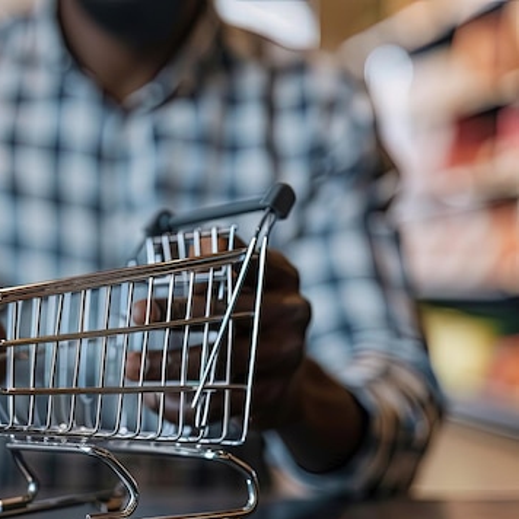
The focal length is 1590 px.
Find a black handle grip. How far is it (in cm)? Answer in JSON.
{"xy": [215, 212], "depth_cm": 80.1}
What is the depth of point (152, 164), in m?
1.157
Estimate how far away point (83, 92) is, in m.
1.168
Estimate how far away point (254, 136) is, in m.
1.174
